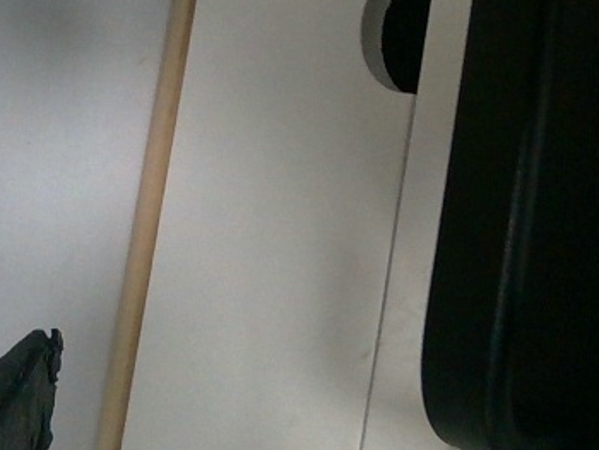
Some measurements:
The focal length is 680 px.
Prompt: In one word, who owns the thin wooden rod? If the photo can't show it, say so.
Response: Unknown

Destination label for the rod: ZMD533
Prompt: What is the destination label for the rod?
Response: ZMD533

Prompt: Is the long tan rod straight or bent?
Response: Straight

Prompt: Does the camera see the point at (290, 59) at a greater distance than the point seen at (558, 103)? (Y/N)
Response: Y

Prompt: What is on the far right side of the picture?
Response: It is a large black object with a rounded corner, shaped like a tray or bin.

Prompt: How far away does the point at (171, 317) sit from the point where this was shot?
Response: It's about 9.0in away.

